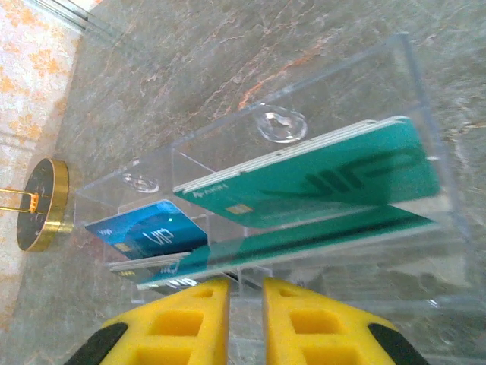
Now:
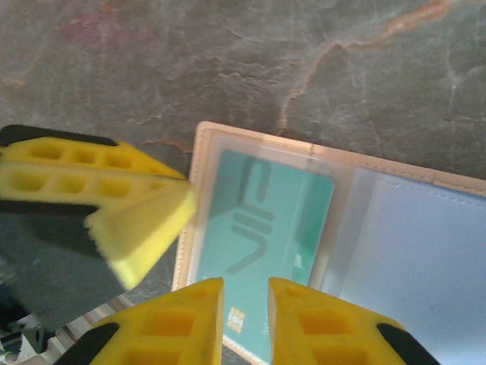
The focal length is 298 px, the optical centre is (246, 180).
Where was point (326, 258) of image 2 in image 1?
out of view
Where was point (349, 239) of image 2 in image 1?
out of view
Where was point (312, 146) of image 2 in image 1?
out of view
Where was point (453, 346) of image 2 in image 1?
out of view
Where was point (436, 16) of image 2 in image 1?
out of view
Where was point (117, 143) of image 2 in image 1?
out of view
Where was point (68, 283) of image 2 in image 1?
out of view
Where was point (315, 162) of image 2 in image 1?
out of view
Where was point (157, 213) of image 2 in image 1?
out of view
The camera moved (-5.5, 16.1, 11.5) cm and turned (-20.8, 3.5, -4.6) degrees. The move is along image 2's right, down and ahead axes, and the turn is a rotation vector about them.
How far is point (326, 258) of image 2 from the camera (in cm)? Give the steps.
Same point in image 1: out of view, so can't triangulate
Estimated depth ≈ 11.6 cm
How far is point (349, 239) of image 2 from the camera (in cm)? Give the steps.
Same point in image 1: out of view, so can't triangulate
Estimated depth ≈ 11.1 cm
